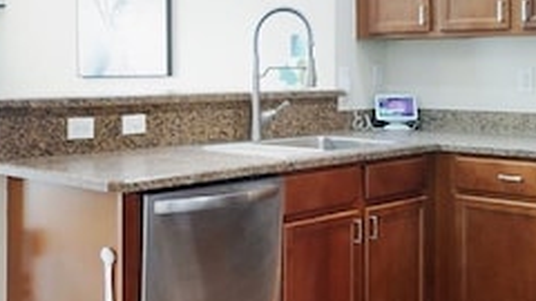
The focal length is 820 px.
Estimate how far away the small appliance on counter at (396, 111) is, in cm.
396.7
